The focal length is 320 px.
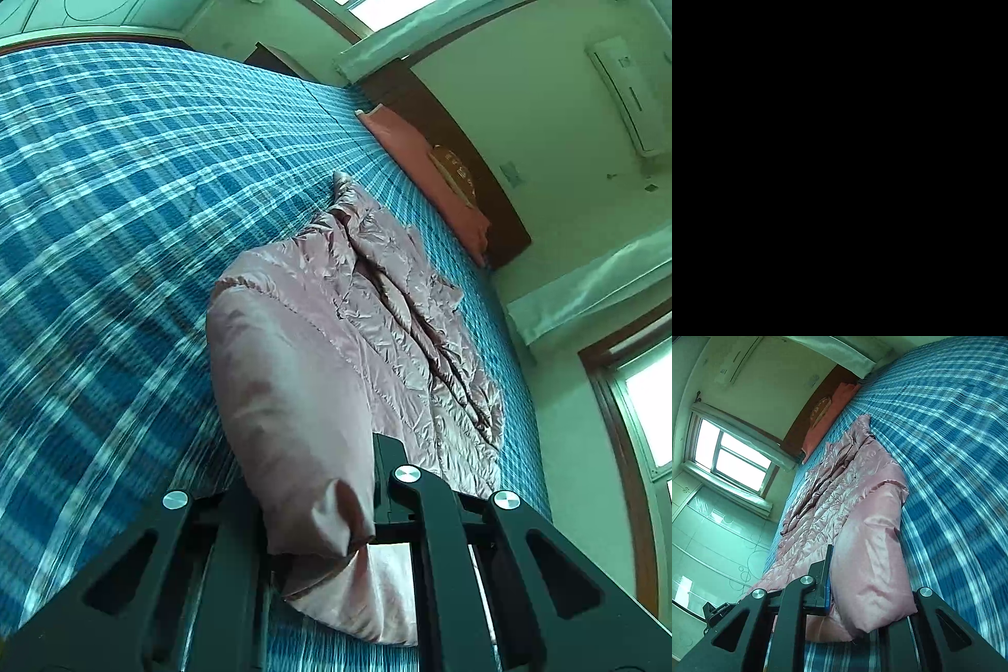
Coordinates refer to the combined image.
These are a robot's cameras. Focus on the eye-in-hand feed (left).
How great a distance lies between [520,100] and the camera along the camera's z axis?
4.575ft

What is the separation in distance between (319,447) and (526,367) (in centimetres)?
153.7

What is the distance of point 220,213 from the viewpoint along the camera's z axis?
265 mm

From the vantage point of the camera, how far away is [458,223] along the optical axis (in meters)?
1.53

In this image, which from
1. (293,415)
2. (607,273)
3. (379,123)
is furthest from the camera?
(379,123)

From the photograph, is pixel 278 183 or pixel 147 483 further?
pixel 278 183

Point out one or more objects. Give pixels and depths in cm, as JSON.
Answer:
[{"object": "blue plaid bedspread", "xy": [84, 218], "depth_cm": 15.3}, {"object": "wooden headboard", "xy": [476, 169], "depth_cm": 171.0}, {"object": "pink pillow", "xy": [425, 171], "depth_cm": 143.7}]

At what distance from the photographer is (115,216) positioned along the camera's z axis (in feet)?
0.57

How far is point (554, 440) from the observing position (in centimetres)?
98.1

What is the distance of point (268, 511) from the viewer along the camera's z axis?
0.07m

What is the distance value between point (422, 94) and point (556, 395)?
6.041 ft

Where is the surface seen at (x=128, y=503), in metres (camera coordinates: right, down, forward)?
(-0.103, 0.082, 0.118)

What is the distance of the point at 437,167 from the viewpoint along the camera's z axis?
1478 mm

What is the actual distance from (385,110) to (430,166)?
1.648 ft

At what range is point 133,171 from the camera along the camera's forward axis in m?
0.20

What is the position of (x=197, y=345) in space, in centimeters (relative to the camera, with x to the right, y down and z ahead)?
(-9.0, 0.6, 19.4)

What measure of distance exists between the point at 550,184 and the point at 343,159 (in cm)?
187.5

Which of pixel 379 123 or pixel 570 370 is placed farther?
pixel 379 123
